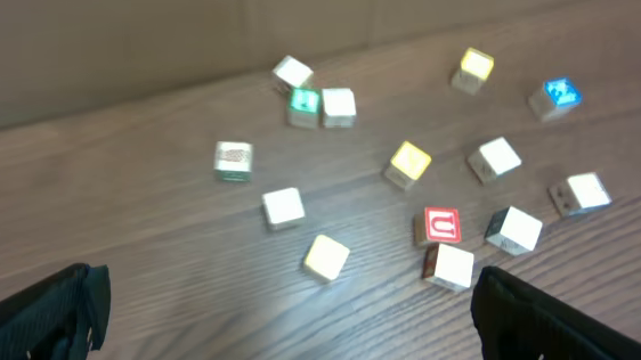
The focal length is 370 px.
To tow the blue-marked cube at x=554, y=99 closer to the centre of the photo, which side of it should the rope be tied to, right or left?
left

Copying the photo's arrangement of the yellow-faced cube at x=410, y=160 and the blue-marked cube at x=554, y=99 onto a shelf, which side would the yellow-faced cube at x=410, y=160 occupy, right or left?
left

Facing the camera, which way do I nudge the plain pale cube at x=326, y=256 so it gets nearer the acorn-marked cube at x=513, y=228, my right or left?
left

Sliding the yellow-faced cube at x=410, y=160 toward the acorn-marked cube at x=513, y=228? Push it right or left, as the camera sees it?
right

